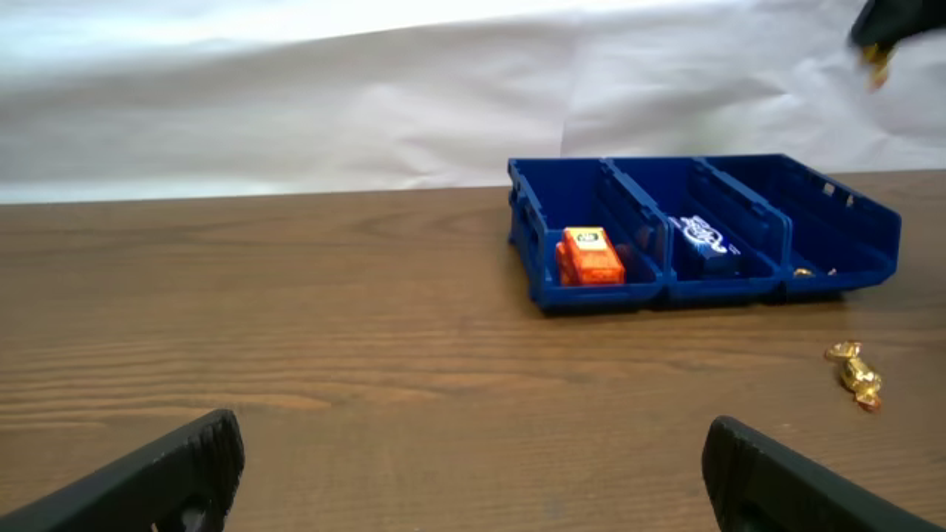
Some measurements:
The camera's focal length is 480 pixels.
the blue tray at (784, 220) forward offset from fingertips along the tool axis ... 296 millimeters
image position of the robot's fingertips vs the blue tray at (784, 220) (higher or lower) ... lower
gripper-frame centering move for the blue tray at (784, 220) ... right: 234 millimeters, down: 61 millimeters
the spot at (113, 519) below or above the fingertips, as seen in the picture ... below
